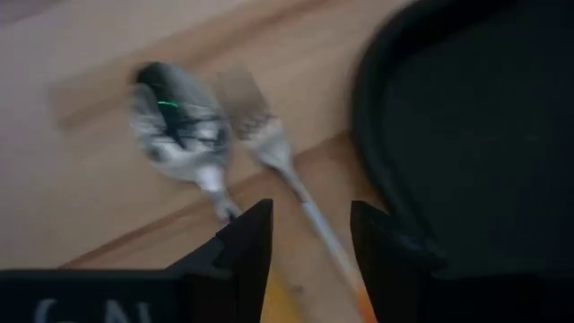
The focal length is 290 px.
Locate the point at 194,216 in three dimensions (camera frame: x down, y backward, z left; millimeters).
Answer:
(28, -154, 50)

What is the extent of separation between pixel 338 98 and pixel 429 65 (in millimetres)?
60

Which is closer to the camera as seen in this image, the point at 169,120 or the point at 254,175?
the point at 169,120

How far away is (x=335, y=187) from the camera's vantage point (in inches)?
6.34

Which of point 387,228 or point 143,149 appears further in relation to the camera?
point 143,149

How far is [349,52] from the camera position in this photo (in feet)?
0.563

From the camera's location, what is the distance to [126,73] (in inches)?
6.30

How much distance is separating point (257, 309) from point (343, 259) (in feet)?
0.273

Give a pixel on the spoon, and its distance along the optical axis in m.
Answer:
(184, 130), 0.137 m

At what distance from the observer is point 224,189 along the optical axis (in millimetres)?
155

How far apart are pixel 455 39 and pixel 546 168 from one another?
0.313 ft

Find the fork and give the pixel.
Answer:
(265, 135)

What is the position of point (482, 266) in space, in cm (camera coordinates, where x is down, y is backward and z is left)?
(5.8, -16.2, -10.9)

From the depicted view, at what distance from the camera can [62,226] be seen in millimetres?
148

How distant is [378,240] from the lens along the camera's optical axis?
0.080 meters

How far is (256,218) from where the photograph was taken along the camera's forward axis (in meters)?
0.085

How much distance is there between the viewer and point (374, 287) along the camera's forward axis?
3.32 inches
